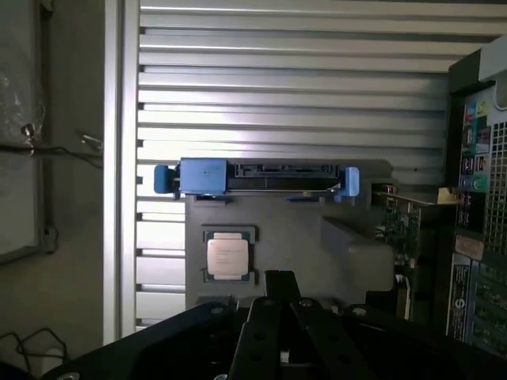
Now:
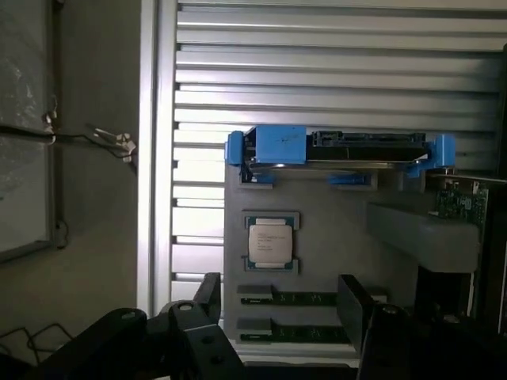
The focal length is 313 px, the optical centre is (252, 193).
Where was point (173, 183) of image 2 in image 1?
[137, 198]
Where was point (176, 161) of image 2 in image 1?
[140, 178]
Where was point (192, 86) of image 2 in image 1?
[154, 106]
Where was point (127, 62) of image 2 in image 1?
hidden
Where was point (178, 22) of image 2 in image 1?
[140, 45]
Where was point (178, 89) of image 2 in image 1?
[142, 108]
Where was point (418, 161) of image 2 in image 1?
[333, 189]
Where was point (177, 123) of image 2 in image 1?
[141, 140]
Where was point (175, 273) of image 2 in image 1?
[140, 284]
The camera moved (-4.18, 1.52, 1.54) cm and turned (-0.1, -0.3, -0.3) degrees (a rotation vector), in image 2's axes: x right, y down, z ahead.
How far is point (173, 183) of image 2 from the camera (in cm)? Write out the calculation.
Same point in image 1: (137, 198)
Lens distortion: small
With the camera's turn undone = (137, 198) rotated by (0.1, 0.3, 0.3) degrees = (139, 197)
Disparity in x = 139 − 173 = -34 px
Pixels from centre = 139 − 252 = -113 px
Depth = (focal length × move right − pixels from centre × move ahead) / disparity = (313 × (-4.18) − (-113) × 1.54) / (-34) = (-1308.34 − (-174.02)) / (-34) = -1134.32 / (-34) = 33.4 cm
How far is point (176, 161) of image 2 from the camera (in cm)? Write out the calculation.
Same point in image 1: (140, 178)
Lens distortion: small
With the camera's turn undone = (140, 178) rotated by (0.1, 0.3, 0.3) degrees = (142, 177)
Disparity in x = 142 − 176 = -34 px
Pixels from centre = 142 − 252 = -110 px
Depth = (focal length × move right − pixels from centre × move ahead) / disparity = (313 × (-4.18) − (-110) × 1.54) / (-34) = (-1308.34 − (-169.4)) / (-34) = -1138.94 / (-34) = 33.5 cm
